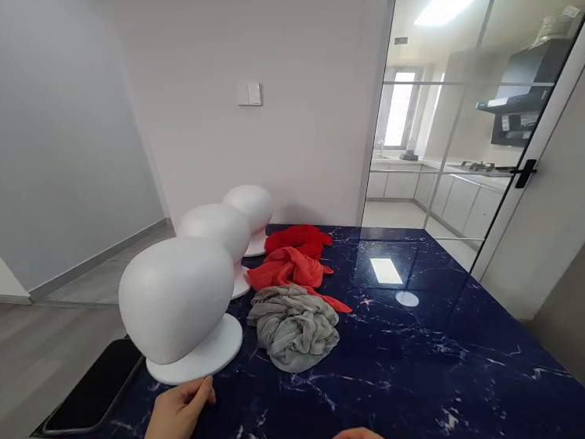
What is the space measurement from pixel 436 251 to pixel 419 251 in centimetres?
6.1

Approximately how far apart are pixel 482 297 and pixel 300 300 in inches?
18.22

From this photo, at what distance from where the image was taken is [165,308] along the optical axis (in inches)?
13.69

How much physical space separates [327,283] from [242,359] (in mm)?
288

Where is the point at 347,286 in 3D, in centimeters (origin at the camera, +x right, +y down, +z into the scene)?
(14.7, 23.3, 64.9)

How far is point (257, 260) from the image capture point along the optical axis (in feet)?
2.59

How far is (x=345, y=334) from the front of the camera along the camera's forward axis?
1.662 ft

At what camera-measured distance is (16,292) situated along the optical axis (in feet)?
5.81

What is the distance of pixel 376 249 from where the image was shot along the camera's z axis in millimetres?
832

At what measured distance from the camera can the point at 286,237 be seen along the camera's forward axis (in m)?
0.85

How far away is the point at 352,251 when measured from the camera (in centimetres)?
82.0

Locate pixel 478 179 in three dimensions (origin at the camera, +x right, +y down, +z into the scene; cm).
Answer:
(170.4, -48.3, 208.1)

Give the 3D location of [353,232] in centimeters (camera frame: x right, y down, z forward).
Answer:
(25.1, 6.9, 98.2)

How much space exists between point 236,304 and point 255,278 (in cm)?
8.4

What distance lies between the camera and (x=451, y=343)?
48.4 cm

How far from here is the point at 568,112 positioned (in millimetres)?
859
